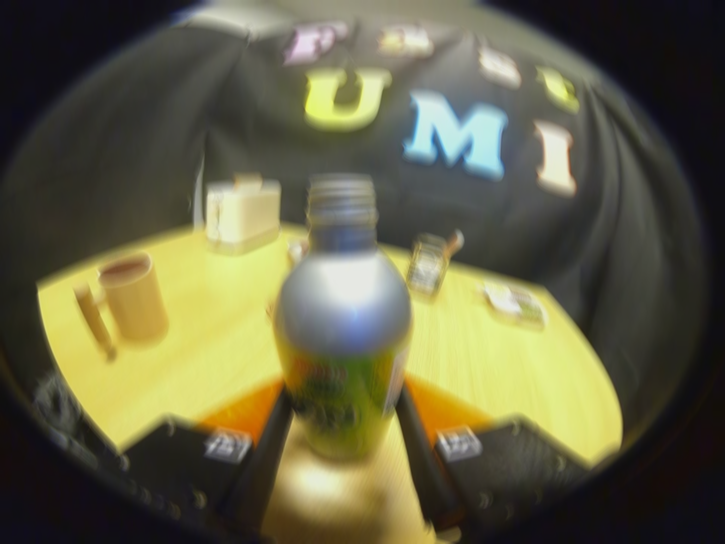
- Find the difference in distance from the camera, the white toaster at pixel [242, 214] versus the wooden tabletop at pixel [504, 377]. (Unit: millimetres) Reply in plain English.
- Approximately 270 mm.
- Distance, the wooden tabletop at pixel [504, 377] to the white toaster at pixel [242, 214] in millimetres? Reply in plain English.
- Around 635 mm, point to point.
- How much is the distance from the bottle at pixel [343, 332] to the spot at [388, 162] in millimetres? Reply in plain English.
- 779 mm
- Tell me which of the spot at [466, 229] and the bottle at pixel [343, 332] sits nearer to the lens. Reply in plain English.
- The bottle at pixel [343, 332] is nearer the lens.
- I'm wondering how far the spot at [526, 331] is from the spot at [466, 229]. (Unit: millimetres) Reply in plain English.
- 444 mm
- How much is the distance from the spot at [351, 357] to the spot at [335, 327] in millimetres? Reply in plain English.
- Somewhere around 14 mm.
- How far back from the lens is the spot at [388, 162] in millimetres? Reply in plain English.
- I'd estimate 724 mm.
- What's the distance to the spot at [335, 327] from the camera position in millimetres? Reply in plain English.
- Depth: 81 mm.
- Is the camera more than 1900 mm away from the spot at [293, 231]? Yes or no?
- No
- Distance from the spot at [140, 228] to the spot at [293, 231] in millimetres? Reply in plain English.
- Just about 709 mm.
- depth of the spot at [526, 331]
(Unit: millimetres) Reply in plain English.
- I'd estimate 375 mm.
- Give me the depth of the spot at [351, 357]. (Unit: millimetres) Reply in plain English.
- 83 mm or so.
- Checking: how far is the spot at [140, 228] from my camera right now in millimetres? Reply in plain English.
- That's 707 mm.
